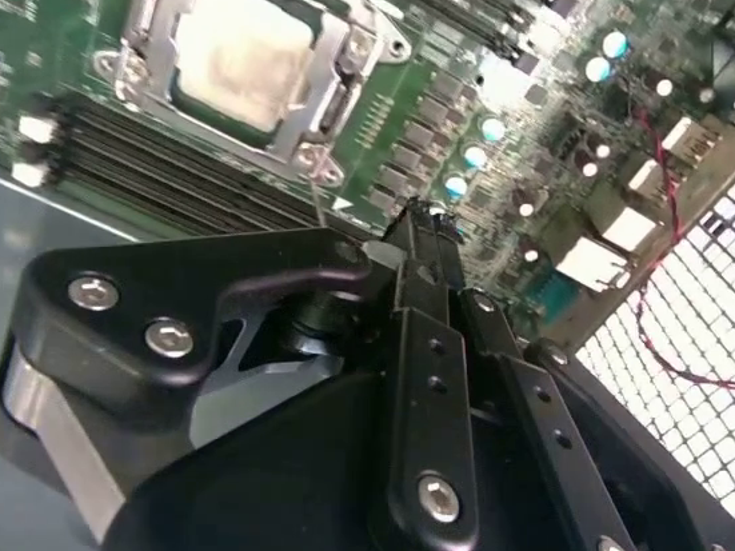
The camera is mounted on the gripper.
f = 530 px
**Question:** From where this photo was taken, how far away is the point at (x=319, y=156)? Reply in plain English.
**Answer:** The point at (x=319, y=156) has a depth from the camera of 20.8 centimeters.

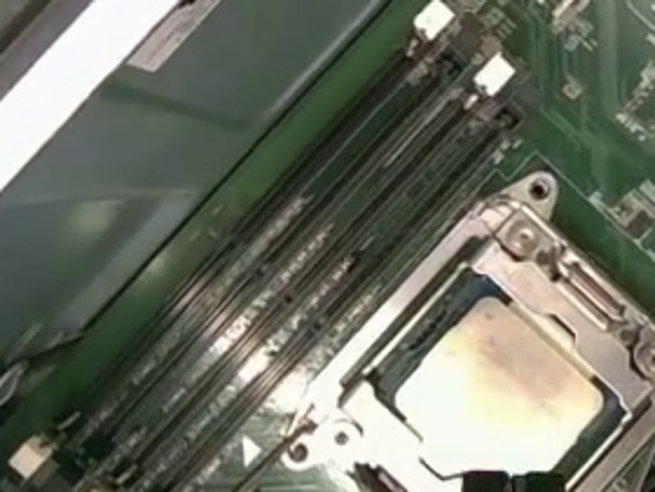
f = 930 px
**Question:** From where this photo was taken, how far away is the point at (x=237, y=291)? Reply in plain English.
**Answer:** The point at (x=237, y=291) has a depth from the camera of 25.1 centimeters.

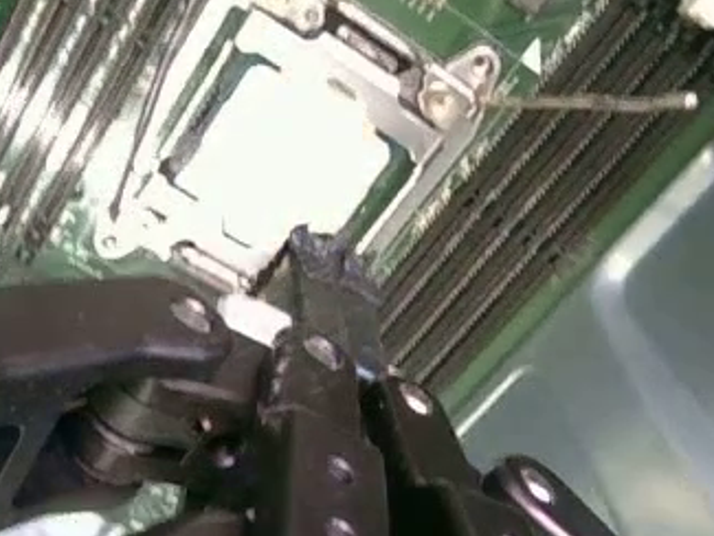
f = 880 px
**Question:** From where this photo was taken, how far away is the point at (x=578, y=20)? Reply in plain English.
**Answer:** The point at (x=578, y=20) has a depth from the camera of 22.6 centimeters.

